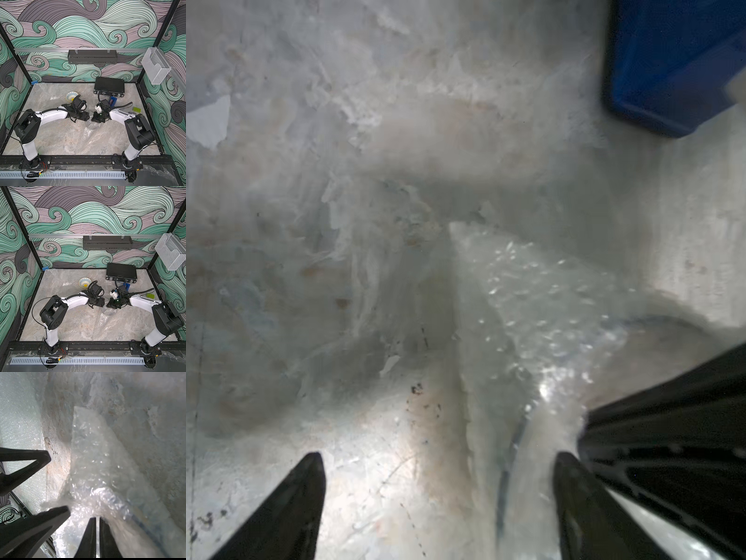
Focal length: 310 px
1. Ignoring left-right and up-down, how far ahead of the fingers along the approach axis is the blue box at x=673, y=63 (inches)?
About 4.3 inches.
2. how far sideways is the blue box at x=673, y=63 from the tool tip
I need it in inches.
4.3 inches right.
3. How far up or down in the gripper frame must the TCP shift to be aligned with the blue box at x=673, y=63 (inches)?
4.2 inches up.
